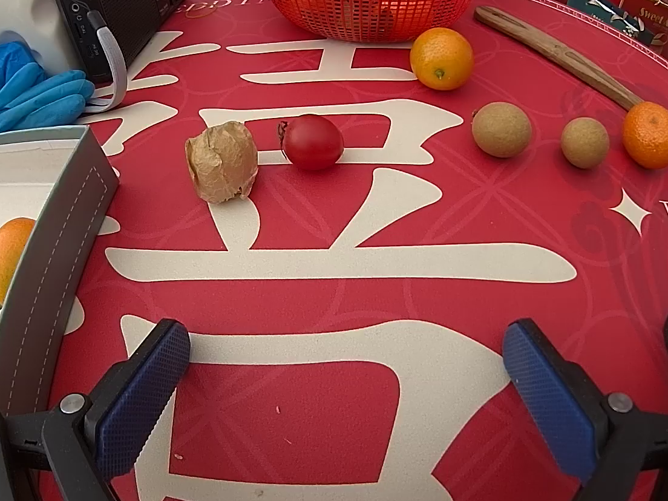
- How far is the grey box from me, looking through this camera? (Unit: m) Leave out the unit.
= 0.101
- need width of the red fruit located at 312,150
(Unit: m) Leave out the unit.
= 0.024
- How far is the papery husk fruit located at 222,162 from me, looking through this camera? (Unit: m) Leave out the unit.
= 0.127
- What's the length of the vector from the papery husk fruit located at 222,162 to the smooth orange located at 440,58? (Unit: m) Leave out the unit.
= 0.113
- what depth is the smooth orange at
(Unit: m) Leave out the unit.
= 0.164
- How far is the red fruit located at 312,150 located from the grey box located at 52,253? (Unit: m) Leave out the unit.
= 0.106
